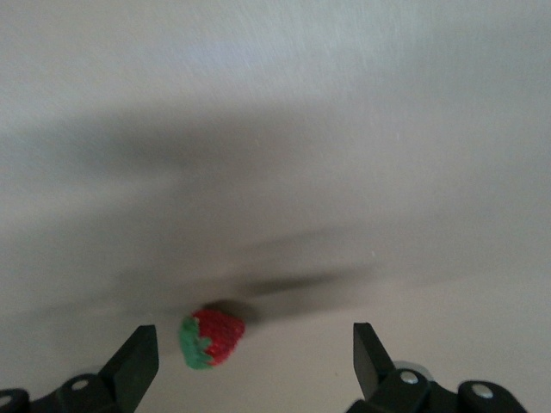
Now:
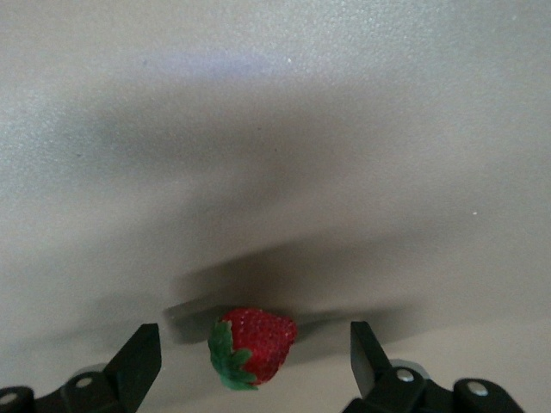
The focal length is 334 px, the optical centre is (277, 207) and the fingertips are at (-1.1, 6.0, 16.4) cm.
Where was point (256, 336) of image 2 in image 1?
[215, 329]
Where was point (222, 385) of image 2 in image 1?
[186, 364]
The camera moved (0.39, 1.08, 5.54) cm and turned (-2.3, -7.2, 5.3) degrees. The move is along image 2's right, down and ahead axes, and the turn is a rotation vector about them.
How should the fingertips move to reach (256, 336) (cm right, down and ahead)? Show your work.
In image 1: (215, 329)
Lens distortion: small
Without the rotation = (215, 329) rotated by (2.3, 7.2, -5.3) degrees = (269, 316)
Disparity in y = 316 - 336 = -20 px
Pixels from centre = 316 - 207 = 109 px
Depth = (focal length · move down - pixels from centre · move ahead) / disparity = (334 · 1.08 - 109 · 5.54) / (-20) = (360.72 - 603.86) / (-20) = -243.14 / (-20) = 12.2 cm
Right of the camera = (x - centre x) · depth / focal length = (256 - 277) · 12.2 / 334 = -0.8 cm
Down from the camera = (y - centre y) · depth / focal length = (336 - 207) · 12.2 / 334 = 4.7 cm
From the fingertips = (right, down, depth) - fingertips = (-0.8, 4.7, 12.2) - (-1.1, 6.0, 16.4) = (0.3, -1.3, -4.2) cm
Would the fingertips close on that exact spot? maybe
